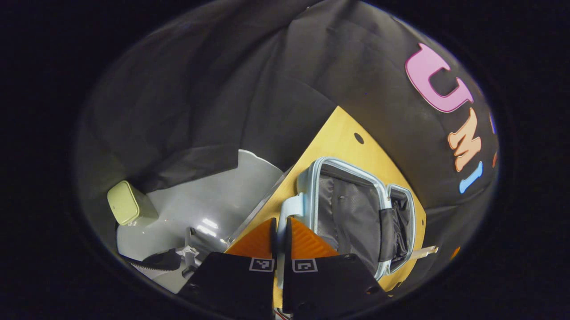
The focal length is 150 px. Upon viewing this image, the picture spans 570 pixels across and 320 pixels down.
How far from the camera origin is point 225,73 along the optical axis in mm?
379

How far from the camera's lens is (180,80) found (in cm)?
25.6

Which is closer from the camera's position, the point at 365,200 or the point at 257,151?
the point at 365,200

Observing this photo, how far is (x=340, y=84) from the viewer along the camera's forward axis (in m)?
0.467

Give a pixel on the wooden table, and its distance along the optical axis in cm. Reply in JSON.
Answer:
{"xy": [339, 138], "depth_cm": 42.7}

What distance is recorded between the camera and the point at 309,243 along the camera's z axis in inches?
3.63

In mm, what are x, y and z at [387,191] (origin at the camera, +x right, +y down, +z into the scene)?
(248, 79, 275)

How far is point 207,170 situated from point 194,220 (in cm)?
35.2

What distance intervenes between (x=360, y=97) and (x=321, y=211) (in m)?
0.537

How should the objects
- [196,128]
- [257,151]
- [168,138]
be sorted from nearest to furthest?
[168,138], [196,128], [257,151]

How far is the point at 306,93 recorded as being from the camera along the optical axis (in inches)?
22.33

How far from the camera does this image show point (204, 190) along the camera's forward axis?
0.746 metres

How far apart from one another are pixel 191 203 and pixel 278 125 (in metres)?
0.718

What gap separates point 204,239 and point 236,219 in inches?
9.81

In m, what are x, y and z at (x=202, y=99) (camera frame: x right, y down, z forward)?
(-0.310, -0.270, 0.418)

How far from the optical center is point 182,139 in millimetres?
507

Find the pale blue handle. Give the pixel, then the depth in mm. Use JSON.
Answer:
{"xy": [291, 210], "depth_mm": 166}

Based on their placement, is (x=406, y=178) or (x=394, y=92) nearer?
(x=394, y=92)

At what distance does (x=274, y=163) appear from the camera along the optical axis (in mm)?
1088
